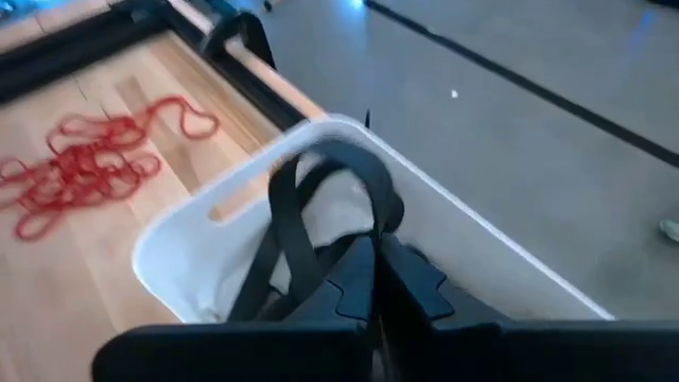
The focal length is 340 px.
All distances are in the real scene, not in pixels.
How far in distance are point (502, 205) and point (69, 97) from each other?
4.128ft

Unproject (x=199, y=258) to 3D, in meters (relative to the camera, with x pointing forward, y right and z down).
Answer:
(0.196, -0.084, 0.038)

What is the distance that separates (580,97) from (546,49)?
0.369 metres

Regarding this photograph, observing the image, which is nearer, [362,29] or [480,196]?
[480,196]

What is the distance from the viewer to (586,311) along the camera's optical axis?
139 mm

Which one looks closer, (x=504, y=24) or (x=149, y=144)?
(x=149, y=144)

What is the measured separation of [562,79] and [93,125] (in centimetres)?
185.6

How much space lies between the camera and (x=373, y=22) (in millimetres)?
2004

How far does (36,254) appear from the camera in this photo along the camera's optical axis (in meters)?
0.261

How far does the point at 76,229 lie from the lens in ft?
0.890

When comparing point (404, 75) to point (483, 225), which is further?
point (404, 75)

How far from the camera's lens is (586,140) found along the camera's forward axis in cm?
138.9

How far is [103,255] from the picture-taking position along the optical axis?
10.11 inches

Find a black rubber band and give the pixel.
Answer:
(289,212)

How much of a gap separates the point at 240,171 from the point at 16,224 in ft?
0.759

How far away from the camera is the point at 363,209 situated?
0.254m

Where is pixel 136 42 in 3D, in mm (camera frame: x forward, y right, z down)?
(410, -253, -179)

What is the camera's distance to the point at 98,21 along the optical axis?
419 mm
